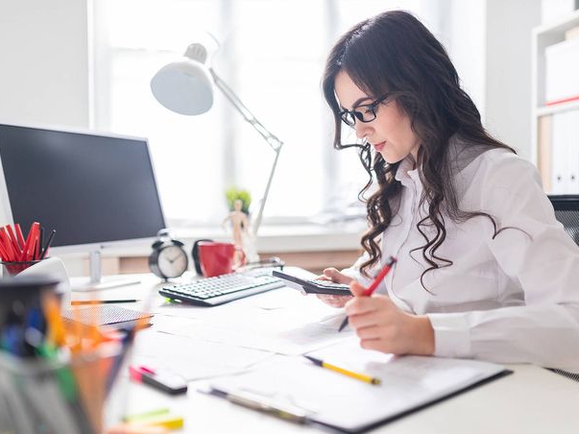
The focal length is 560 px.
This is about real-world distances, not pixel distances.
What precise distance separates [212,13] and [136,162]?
1.31 meters

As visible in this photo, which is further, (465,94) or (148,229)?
(148,229)

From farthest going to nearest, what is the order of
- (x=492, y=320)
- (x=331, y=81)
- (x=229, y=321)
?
(x=331, y=81), (x=229, y=321), (x=492, y=320)

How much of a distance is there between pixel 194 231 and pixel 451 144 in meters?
1.61

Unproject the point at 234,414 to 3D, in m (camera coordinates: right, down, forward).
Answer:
(-0.06, 0.20, 0.58)

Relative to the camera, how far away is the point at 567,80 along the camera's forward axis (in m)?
2.17

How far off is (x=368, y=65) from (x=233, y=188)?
1.47 m

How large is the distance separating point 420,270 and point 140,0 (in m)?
2.06

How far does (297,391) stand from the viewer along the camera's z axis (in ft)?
2.05

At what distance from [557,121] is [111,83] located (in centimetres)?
193

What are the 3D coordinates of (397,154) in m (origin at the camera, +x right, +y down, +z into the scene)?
(0.22, -0.13, 1.15)

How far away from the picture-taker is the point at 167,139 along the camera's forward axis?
2.62 m

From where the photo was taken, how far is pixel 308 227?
280cm

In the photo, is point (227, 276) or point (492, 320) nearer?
point (492, 320)

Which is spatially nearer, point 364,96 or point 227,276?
point 364,96

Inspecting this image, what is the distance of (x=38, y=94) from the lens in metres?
2.19

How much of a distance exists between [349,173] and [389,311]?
2.16m

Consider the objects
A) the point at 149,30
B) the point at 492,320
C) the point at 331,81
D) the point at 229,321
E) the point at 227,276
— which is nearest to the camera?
the point at 492,320

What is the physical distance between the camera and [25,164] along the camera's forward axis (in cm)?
129

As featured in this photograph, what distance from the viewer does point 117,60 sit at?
101 inches

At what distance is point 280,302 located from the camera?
121cm

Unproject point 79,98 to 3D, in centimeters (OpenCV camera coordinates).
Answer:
(-84, -47, 225)

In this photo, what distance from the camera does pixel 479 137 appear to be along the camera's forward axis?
1097mm
